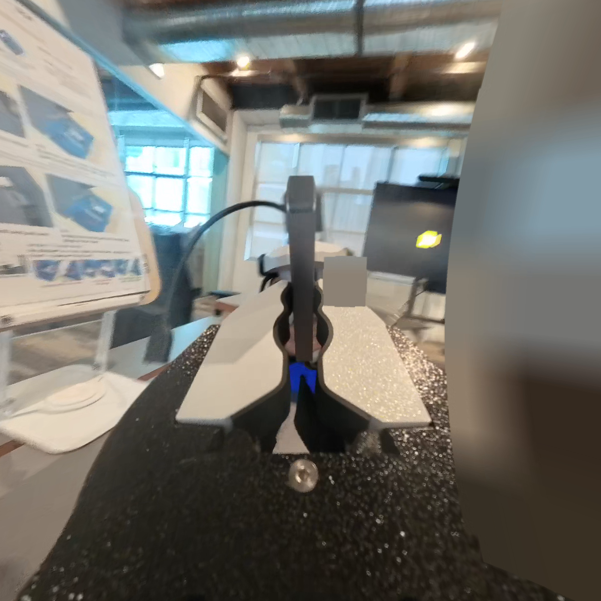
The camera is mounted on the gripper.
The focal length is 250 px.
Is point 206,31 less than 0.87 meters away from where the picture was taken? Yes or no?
no
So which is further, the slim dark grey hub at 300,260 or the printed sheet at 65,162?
the printed sheet
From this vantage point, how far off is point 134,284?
0.48 meters
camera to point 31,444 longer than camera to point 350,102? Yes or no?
no
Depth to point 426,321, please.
2.93 meters
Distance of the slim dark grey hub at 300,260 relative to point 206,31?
3.19 meters
